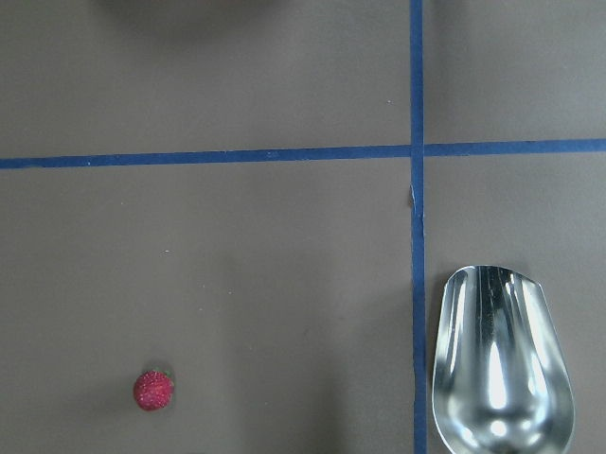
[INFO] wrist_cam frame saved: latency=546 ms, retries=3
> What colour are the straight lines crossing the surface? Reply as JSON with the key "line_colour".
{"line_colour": "blue"}
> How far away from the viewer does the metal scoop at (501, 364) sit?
~33.1 centimetres
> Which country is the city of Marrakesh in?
Morocco
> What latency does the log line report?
The log line reports a latency of 546 ms.
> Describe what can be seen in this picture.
A small, bumpy red berry-like object and a shiny, curved metal scoop-like object are on a grey surface marked with crossing blue lines.
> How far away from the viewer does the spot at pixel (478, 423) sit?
~32.8 centimetres
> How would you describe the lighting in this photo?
Dim, with soft shadows
